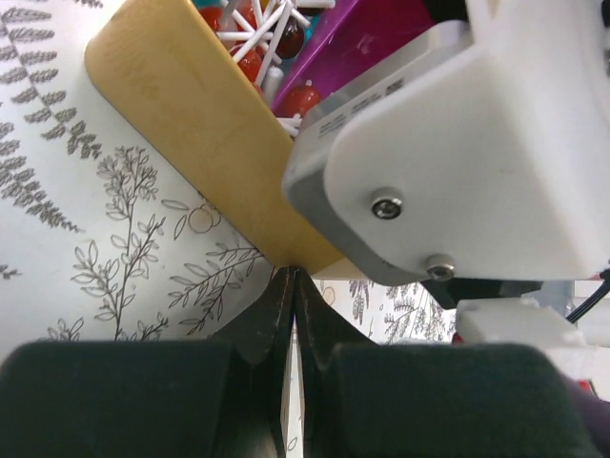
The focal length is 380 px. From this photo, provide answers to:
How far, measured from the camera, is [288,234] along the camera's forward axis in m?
0.136

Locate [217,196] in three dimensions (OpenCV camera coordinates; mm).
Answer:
(-27, -13, 129)

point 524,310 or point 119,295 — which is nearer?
point 524,310

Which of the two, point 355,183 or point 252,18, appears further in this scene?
point 252,18

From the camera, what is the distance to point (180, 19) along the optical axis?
3.51 inches

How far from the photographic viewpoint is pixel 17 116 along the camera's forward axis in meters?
0.094

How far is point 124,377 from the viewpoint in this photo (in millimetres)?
32

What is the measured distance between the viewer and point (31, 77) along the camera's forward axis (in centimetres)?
9.7

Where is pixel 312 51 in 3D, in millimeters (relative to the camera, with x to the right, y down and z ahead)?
(6, -71, 145)

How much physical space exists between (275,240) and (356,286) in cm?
7.4

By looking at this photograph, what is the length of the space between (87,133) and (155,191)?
0.083 ft

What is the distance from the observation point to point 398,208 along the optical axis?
0.204ft

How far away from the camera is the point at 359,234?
70 mm

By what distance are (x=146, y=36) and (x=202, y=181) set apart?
0.151 ft

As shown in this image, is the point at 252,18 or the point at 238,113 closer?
the point at 238,113

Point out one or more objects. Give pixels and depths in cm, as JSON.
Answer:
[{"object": "red-blue-white wrapped candies", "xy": [250, 62], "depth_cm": 13.5}]

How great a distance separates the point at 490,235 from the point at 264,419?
47mm

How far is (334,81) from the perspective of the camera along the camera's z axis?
165 millimetres
